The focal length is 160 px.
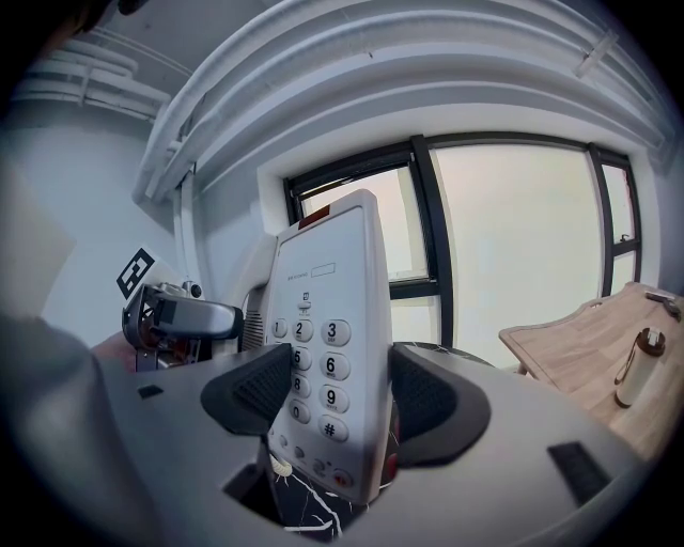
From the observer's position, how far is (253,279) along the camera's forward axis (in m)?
0.117

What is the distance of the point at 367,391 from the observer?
2.82 inches

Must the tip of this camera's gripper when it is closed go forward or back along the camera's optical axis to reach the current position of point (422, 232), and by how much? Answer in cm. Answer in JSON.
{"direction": "forward", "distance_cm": 80.1}

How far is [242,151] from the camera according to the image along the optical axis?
0.844 m

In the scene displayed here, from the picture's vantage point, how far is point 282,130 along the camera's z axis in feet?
2.428

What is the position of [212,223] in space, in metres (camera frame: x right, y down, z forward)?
(-1.048, -0.375, 1.059)

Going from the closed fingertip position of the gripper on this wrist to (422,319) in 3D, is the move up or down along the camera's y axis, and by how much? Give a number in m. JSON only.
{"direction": "down", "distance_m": 0.274}

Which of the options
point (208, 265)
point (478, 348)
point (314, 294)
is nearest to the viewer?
point (314, 294)

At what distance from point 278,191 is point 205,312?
1.139 metres

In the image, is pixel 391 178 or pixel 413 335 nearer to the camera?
pixel 391 178

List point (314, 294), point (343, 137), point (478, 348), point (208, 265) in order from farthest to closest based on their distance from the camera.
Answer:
point (208, 265) > point (478, 348) > point (343, 137) > point (314, 294)

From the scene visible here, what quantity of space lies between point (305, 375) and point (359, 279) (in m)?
0.072

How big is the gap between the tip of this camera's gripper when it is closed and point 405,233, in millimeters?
995

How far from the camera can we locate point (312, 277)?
102 mm

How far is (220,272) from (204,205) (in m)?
0.616

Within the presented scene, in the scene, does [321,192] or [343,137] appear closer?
[343,137]

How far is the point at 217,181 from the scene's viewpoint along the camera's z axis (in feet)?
3.192

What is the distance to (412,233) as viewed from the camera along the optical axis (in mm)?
956

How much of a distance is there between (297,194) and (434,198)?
906 millimetres

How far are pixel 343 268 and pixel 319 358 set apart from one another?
5.6 cm

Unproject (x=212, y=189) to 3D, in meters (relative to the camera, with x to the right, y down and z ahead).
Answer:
(-1.054, -0.653, 1.009)

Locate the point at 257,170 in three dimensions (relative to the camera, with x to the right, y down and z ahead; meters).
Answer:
(-0.531, -0.619, 0.834)

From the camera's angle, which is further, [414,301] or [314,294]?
[414,301]

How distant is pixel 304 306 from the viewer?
0.330ft

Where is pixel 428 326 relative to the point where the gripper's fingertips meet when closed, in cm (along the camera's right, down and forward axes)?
(57.3, 32.0, 87.1)

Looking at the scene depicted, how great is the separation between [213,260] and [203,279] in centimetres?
19.5

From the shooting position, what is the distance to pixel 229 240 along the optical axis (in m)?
1.004
